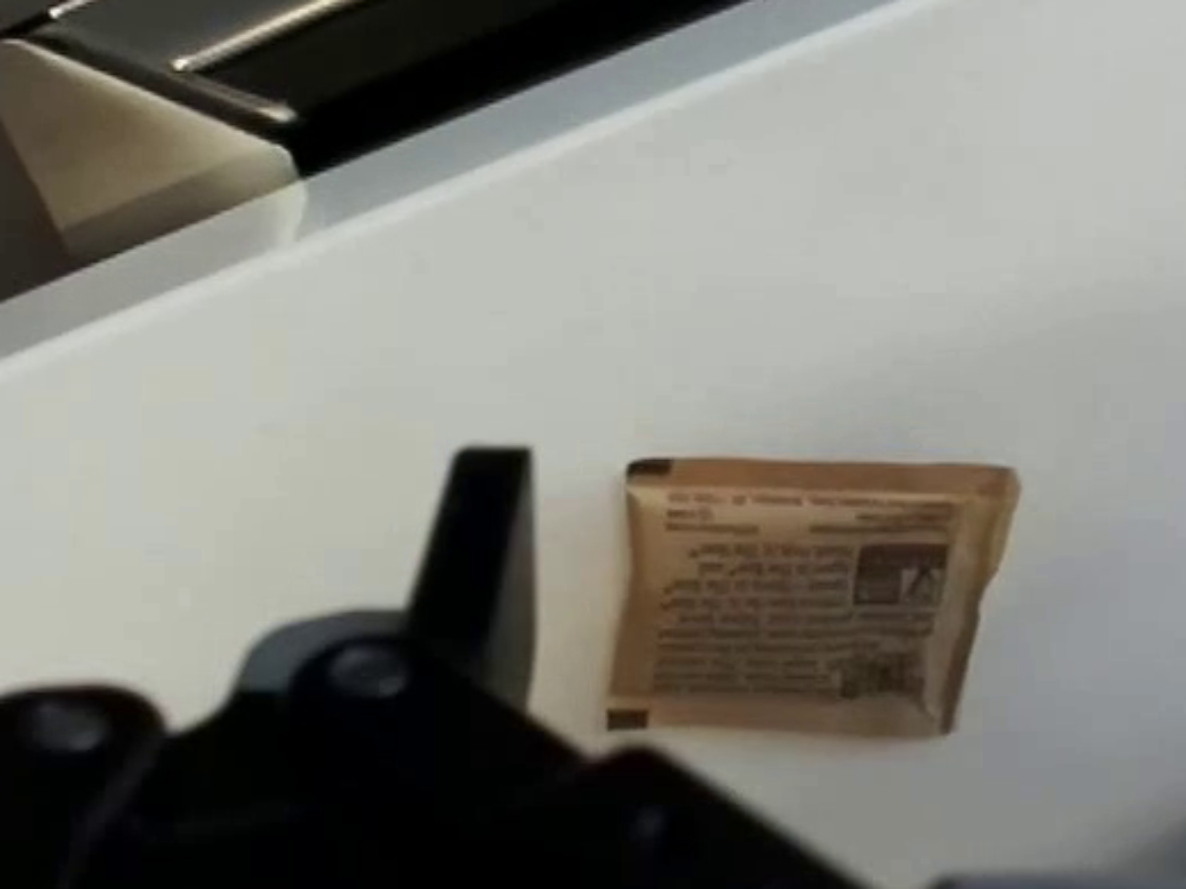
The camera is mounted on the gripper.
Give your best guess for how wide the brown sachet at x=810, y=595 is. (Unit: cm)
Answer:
Roughly 5.6 centimetres
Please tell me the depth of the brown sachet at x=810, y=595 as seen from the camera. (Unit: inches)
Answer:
Roughly 10.1 inches
